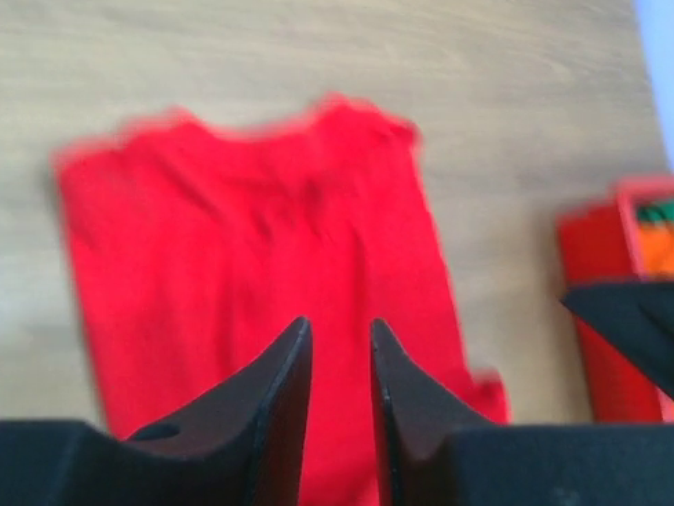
Prompt: What depth does the camera see the spot at pixel column 284, row 112 at, in inches?
Response: roughly 14.1 inches

Prompt: Could you estimate how far the spot at pixel column 235, row 83 is from the camera, in inches?
Response: roughly 13.5 inches

Prompt: Which one is closer to the lens, the spot at pixel column 327, row 353 or the spot at pixel column 430, row 110, in this image?
Response: the spot at pixel column 327, row 353

Prompt: From this vantage point, how far off is the spot at pixel column 389, row 240, in inches?
Response: roughly 15.0 inches

Prompt: Which one's further back, the spot at pixel column 185, row 186 or the spot at pixel column 498, row 110?
Response: the spot at pixel column 498, row 110

Prompt: Distance, the spot at pixel column 498, row 110 to the spot at pixel column 327, row 353, in inches?
Response: roughly 11.1 inches

